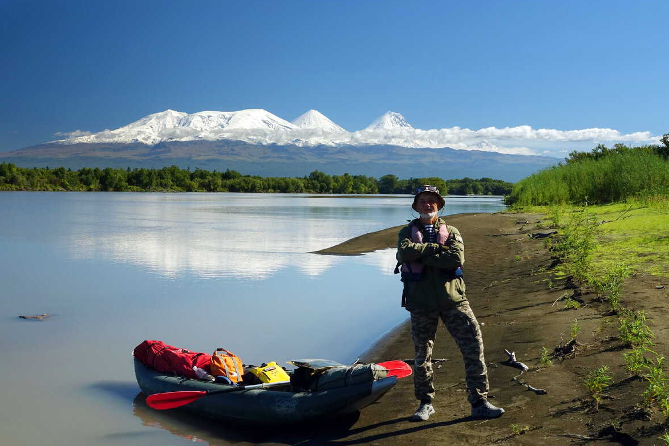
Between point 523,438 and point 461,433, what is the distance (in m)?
0.59

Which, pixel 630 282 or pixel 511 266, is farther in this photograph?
pixel 511 266

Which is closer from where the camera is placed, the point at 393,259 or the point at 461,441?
the point at 461,441

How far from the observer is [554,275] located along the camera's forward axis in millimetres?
11933

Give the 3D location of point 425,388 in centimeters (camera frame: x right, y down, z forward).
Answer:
(96, 175, 570)

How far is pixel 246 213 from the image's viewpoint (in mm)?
59327

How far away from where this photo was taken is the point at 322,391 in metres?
6.12

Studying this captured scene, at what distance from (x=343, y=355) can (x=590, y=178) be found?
78.3ft

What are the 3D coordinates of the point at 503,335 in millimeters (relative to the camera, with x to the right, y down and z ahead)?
(2654, 1765, 8463)

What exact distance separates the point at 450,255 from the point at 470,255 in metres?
15.0

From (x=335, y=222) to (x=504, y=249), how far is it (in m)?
25.6

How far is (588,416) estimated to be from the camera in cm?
510

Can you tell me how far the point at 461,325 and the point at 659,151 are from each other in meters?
42.5

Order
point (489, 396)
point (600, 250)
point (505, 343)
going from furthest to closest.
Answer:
point (600, 250), point (505, 343), point (489, 396)

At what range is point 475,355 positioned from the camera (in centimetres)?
530

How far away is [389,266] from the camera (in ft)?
70.9

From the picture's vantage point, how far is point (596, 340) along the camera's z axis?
6.96 m

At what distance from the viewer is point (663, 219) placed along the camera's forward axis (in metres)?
15.2

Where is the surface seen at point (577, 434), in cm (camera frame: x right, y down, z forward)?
(217, 189, 483)

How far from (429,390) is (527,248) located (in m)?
13.5

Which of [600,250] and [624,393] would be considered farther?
[600,250]

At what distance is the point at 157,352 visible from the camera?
783 centimetres

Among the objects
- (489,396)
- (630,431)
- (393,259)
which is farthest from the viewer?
(393,259)
